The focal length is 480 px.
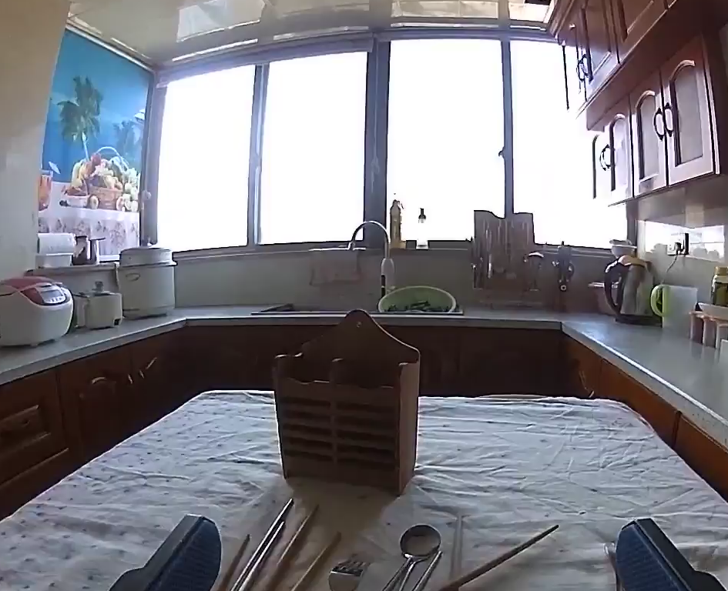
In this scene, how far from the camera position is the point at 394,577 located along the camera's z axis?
0.32 m

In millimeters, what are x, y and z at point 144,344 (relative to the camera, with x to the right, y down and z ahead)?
(-791, 145, 1573)

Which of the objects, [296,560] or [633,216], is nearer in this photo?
[296,560]

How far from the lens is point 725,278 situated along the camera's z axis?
1.20m

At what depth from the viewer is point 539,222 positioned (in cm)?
227.4

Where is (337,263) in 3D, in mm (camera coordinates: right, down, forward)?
(-126, -155, 2289)

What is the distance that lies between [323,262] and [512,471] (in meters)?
1.87

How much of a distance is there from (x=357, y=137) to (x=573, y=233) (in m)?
1.23

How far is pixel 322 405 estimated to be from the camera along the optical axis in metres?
0.50

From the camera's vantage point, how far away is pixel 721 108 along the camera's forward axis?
0.89 metres

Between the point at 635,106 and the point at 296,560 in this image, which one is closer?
the point at 296,560

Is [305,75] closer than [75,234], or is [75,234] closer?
[75,234]

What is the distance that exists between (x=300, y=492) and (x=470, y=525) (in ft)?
0.61

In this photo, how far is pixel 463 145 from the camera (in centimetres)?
235.7

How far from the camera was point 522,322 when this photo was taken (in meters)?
1.60

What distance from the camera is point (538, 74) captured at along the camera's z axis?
2253mm

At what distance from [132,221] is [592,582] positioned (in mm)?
2803
